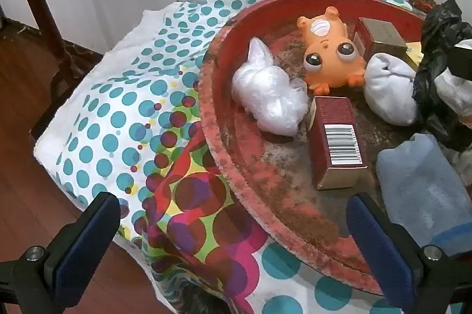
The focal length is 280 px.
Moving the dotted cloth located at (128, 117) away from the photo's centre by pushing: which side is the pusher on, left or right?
right
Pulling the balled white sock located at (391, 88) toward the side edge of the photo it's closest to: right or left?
right
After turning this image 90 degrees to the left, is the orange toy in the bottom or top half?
top
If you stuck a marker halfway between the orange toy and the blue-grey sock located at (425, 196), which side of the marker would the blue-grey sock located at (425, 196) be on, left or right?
right
